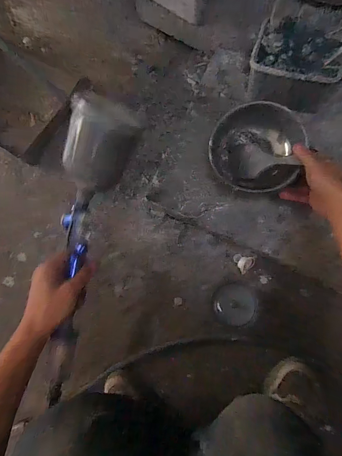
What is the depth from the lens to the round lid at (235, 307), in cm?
59.3
